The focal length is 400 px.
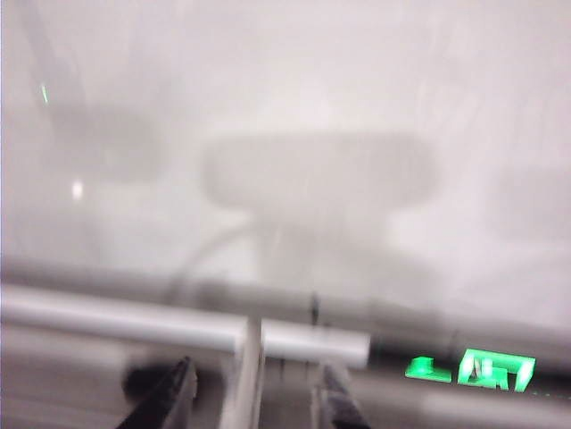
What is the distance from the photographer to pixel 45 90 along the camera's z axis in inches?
5.46

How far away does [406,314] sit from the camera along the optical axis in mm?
182

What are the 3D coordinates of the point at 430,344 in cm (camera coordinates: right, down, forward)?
(6.4, 6.0, 18.7)

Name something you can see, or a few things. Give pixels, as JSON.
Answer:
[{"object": "marker", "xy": [251, 376]}]

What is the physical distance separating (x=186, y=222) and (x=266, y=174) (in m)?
0.043

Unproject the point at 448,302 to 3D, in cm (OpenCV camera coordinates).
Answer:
(6.7, 3.8, 17.4)

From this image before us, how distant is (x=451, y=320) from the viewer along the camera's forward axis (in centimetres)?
18.0

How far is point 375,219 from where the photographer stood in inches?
6.05

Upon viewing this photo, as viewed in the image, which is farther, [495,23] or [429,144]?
[429,144]

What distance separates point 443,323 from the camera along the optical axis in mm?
181

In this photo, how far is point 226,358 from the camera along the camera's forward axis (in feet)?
0.659

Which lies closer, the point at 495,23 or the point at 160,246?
the point at 495,23

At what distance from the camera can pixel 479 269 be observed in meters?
0.162

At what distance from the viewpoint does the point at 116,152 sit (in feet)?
0.492

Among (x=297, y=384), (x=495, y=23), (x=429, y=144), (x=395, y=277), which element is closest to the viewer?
(x=495, y=23)

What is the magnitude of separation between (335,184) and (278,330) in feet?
0.277

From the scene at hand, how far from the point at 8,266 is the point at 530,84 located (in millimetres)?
230

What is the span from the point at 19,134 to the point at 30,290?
0.299ft
